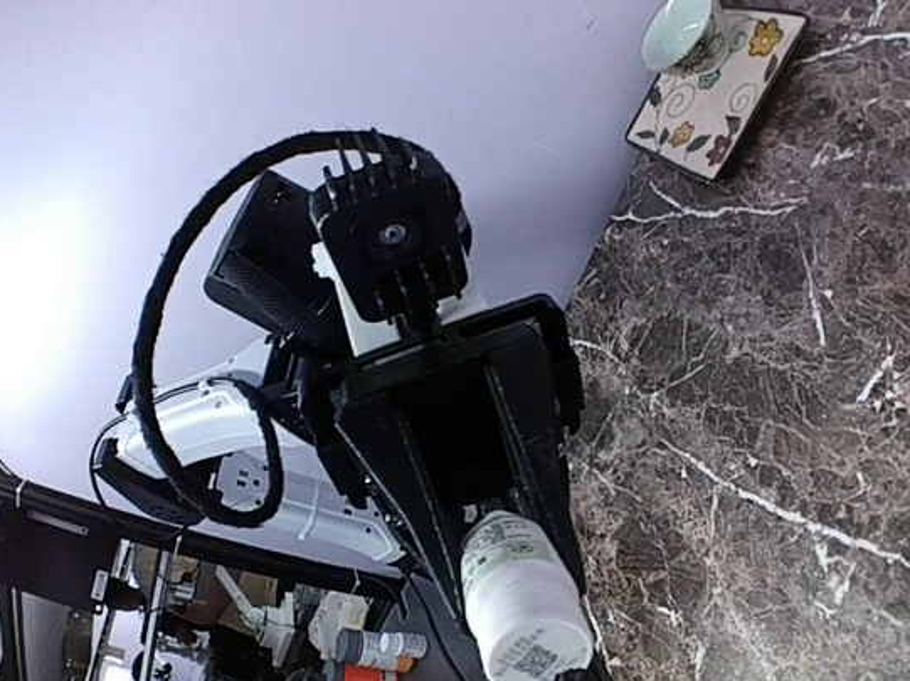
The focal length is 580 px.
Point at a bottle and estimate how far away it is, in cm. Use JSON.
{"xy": [522, 597], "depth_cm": 12.4}
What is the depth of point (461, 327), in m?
0.207
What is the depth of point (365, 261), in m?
0.150
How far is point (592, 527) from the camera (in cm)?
53.6
